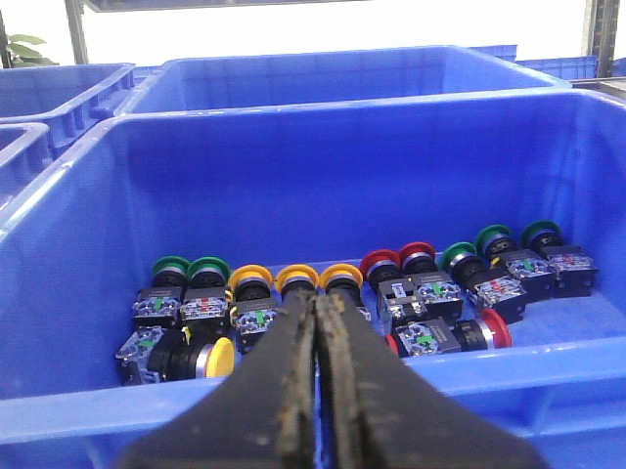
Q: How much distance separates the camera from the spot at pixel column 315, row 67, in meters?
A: approximately 0.720 meters
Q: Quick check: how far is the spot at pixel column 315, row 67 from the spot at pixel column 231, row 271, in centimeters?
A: approximately 40.0 centimeters
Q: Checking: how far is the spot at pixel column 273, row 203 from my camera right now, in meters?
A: approximately 0.444 meters
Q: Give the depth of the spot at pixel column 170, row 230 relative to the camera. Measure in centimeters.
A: approximately 44.2 centimeters
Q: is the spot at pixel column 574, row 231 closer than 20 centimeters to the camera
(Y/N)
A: N
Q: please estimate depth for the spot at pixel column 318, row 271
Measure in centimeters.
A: approximately 46.6 centimeters
